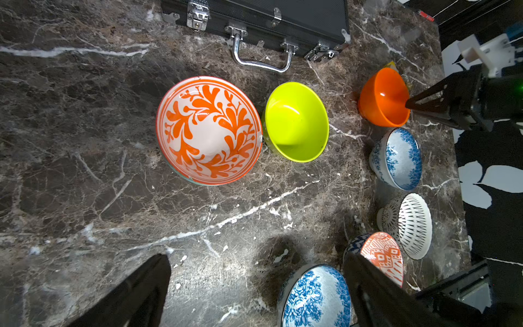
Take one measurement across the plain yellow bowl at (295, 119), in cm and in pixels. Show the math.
Actual size ≈ 10.3 cm
Opposite edges: (264, 110), (328, 133)
Apparent size = √((328 - 264)² + (133 - 110)²) = 68 px
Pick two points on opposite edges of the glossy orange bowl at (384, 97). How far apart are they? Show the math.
Actual size ≈ 11.2 cm
Opposite edges: (384, 67), (384, 126)
Apparent size = 126 - 67 = 59 px
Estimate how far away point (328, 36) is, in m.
0.30
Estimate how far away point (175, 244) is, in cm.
23.2
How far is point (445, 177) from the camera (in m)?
0.52
